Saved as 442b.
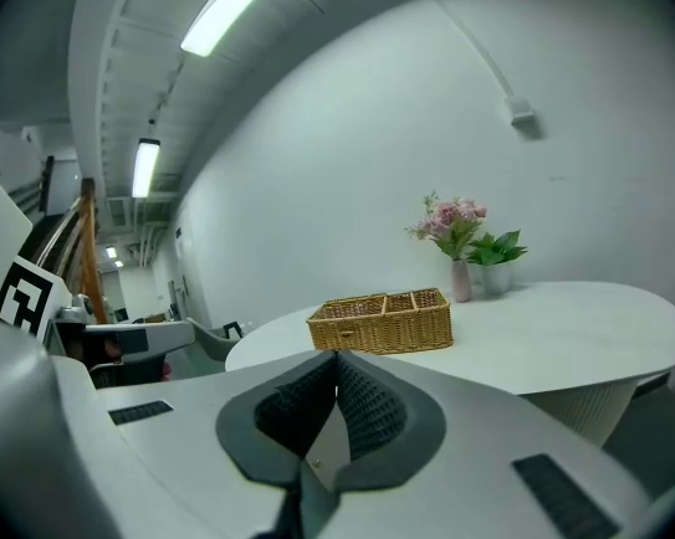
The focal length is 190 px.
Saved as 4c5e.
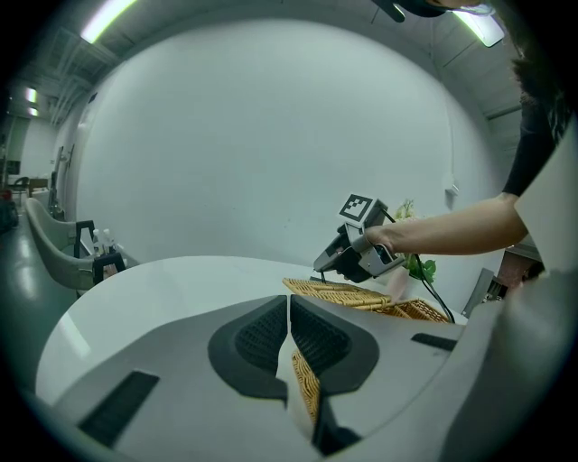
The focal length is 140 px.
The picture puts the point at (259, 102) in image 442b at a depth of 41.9 in.
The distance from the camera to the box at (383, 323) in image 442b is 14.9 in.
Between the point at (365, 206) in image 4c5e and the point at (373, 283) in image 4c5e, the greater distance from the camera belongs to the point at (373, 283) in image 4c5e.
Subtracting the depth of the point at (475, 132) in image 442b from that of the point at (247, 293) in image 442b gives 39.3 in.
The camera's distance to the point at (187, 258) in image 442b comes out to 95.4 in.
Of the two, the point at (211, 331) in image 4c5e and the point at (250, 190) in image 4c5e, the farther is the point at (250, 190) in image 4c5e.
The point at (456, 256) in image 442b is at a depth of 20.7 in.
